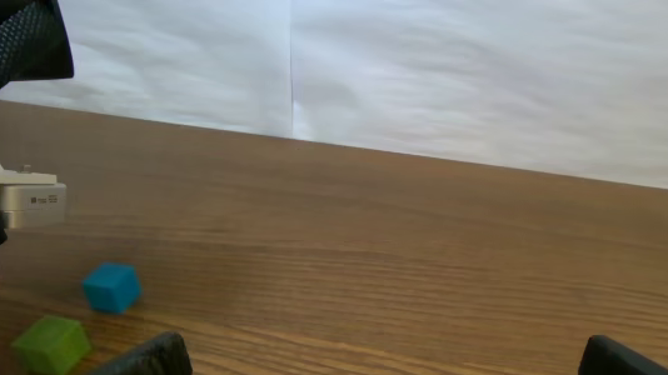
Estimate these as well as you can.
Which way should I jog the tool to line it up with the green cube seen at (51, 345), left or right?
Left.

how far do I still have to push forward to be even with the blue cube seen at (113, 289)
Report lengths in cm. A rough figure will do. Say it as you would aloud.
Eighteen centimetres.

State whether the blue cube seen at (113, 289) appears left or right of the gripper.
Left.

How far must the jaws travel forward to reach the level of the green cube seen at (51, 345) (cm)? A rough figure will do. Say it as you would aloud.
Eleven centimetres.

